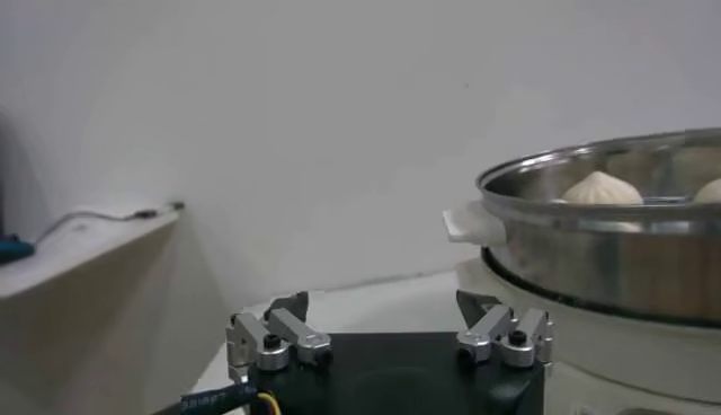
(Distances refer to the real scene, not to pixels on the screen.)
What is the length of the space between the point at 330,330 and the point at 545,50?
1.888 ft

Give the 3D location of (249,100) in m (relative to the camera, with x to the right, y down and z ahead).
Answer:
(-0.195, -0.197, 0.651)

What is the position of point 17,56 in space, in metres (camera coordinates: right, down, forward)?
(-0.605, -0.275, 0.651)

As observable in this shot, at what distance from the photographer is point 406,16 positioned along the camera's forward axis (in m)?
0.611

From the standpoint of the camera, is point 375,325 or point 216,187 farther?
point 216,187

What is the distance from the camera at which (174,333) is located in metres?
0.756

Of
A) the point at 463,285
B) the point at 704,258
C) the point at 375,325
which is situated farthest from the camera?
the point at 375,325

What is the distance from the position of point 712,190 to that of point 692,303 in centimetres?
19.0

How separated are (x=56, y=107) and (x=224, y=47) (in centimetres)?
33.3

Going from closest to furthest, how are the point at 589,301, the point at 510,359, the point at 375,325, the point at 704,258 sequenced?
1. the point at 510,359
2. the point at 704,258
3. the point at 589,301
4. the point at 375,325

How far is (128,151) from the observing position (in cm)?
68.0

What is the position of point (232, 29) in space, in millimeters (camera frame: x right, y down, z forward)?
(-217, -311, 626)

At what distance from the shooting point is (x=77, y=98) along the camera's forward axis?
0.662 meters

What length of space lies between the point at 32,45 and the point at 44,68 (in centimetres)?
3.9

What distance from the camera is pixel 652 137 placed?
421 mm

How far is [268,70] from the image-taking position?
638 mm

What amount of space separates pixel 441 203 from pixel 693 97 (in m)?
0.453

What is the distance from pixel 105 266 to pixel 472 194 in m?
0.723

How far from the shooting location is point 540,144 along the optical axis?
0.646 m

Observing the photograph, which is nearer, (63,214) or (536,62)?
(536,62)

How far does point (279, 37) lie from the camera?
2.053 ft

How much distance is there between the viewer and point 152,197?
69.7 cm
